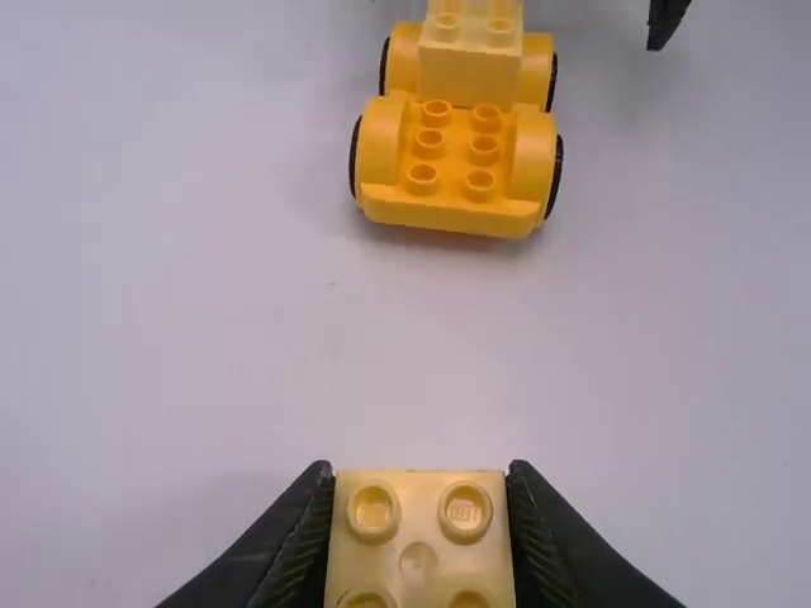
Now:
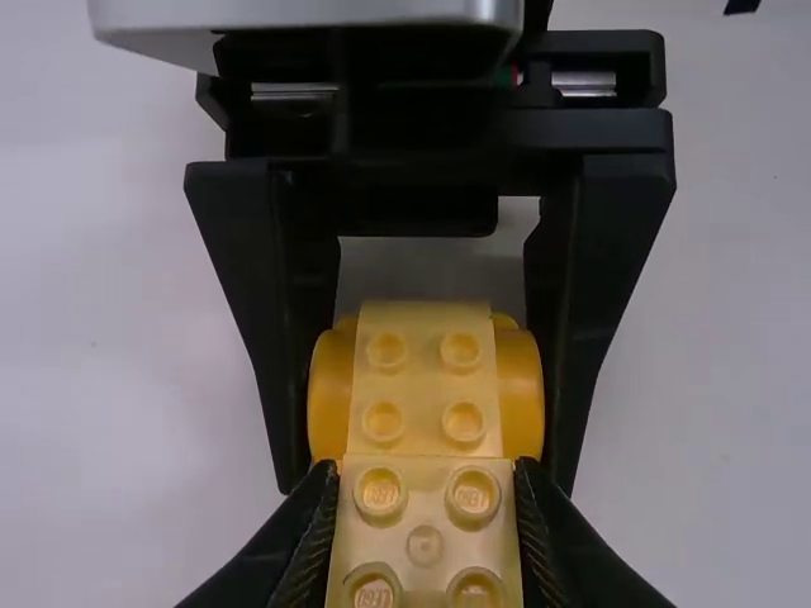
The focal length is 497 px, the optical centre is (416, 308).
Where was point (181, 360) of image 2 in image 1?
[240, 97]
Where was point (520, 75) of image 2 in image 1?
out of view
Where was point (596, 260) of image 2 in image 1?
out of view
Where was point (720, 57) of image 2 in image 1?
out of view
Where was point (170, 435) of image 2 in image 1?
[230, 136]
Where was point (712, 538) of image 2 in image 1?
[644, 217]
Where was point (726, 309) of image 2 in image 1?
[673, 103]
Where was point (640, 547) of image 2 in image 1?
[589, 217]
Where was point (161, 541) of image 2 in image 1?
[223, 189]
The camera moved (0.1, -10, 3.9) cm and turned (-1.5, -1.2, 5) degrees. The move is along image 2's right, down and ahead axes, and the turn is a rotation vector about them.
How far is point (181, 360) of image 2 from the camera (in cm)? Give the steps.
Match in image 1: (240, 97)
Lens distortion: small
With the camera's turn undone = (240, 97) rotated by (1.5, 1.2, -5) degrees = (231, 99)
Shift in y = 99 - 360 = -261 px
Pixels from centre = 99 - 308 = -209 px
Depth = (focal length × move down - pixels from centre × move ahead) / shift = (497 × (-10) - (-209) × 3.9) / (-261) = (-4970 - (-815.1)) / (-261) = -4154.9 / (-261) = 15.9 cm
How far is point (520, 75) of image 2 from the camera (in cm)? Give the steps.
Match in image 1: out of view, so can't triangulate
Depth ≈ 10.2 cm
